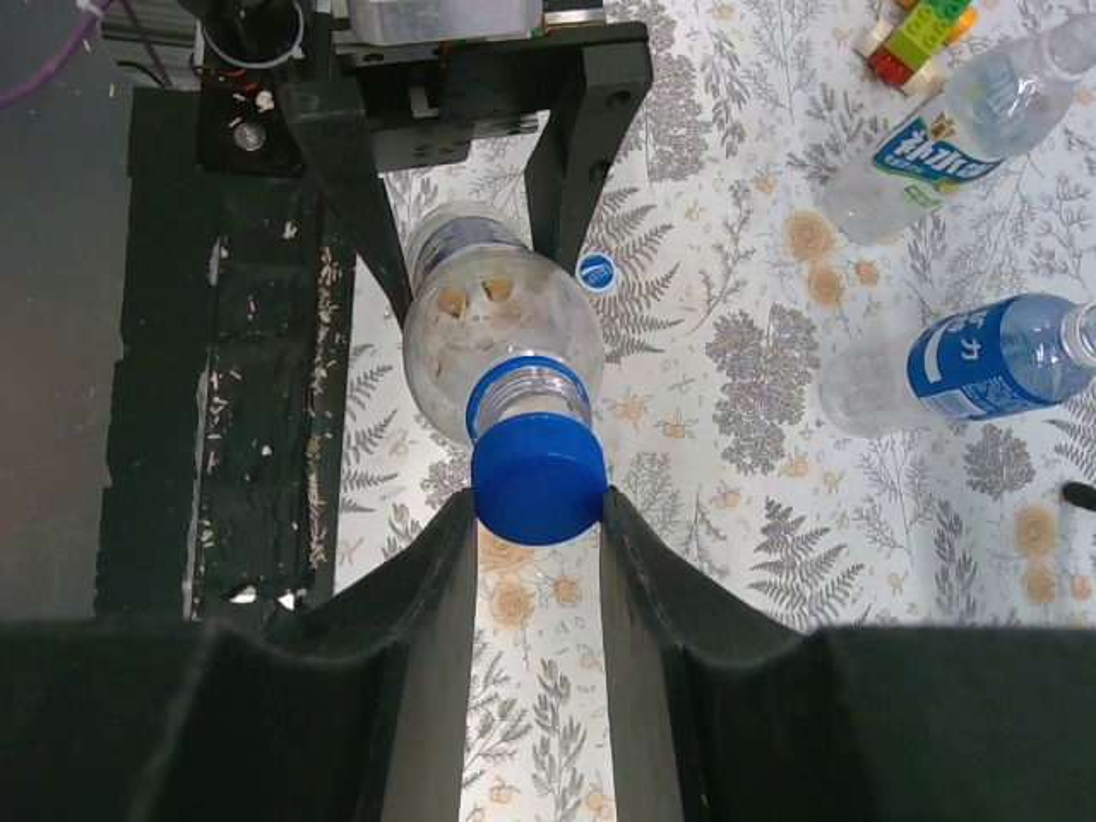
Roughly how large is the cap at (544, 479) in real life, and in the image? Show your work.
Actual size ~ 2.9 cm
Opposite edges: (471, 479), (607, 479)
Size in pixels = 607 - 471 = 136 px
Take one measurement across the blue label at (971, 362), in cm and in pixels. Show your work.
Actual size ~ 6.1 cm
Opposite edges: (956, 316), (990, 418)
Size in pixels = sqrt((990 - 956)**2 + (418 - 316)**2) = 108 px
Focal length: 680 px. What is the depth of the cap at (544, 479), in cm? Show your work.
Depth = focal length * actual size / size in pixels = 680 * 2.9 / 136 = 14.5 cm
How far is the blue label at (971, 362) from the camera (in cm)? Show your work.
Depth = focal length * actual size / size in pixels = 680 * 6.1 / 108 = 38.4 cm
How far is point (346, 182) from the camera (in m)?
0.21
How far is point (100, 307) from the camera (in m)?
0.43
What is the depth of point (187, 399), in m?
0.43
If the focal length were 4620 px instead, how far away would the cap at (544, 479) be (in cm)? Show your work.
Depth = focal length * actual size / size in pixels = 4620 * 2.9 / 136 = 98.5 cm
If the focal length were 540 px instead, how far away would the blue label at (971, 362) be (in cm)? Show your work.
Depth = focal length * actual size / size in pixels = 540 * 6.1 / 108 = 30.5 cm
